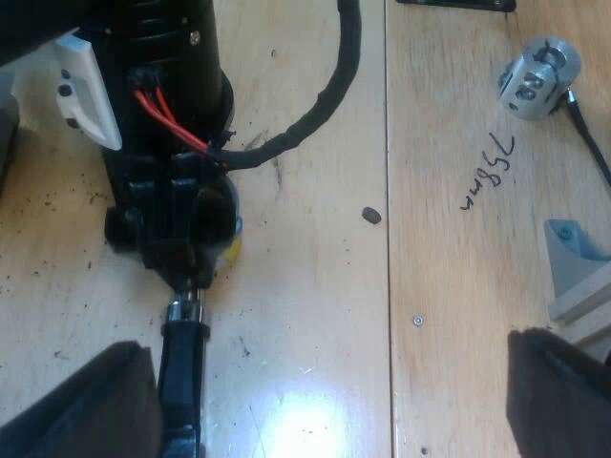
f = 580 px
Prompt: Tell me the distance between the grey-blue bracket at [577, 262] and the dark handle at [181, 381].
Response: 24.5 cm.

Prompt: Tell me the distance between point [52, 216] and the grey metal cylinder at [539, 76].
Response: 32.0 cm.

Prompt: Tell me the distance between point [566, 427] and point [451, 17].
Response: 40.6 cm.

Prompt: Tell me the distance between point [217, 421] and point [487, 283].
Response: 17.8 cm.

Prompt: Tell me the distance between point [48, 207] and point [179, 222].
Response: 13.5 cm.

Prompt: How far does the camera sit from the dark handle at [181, 381]?
Response: 29.0 cm.

